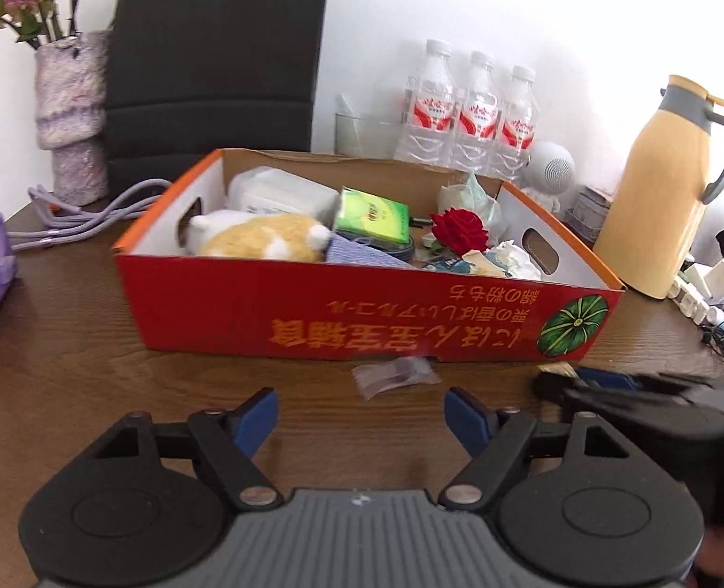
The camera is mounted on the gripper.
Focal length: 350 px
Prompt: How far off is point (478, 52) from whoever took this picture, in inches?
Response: 14.3

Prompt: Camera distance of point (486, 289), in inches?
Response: 7.2

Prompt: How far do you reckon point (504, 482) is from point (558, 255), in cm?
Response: 27.7

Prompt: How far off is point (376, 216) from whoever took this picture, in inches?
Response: 12.1

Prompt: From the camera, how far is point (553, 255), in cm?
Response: 29.1

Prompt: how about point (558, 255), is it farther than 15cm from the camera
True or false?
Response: true

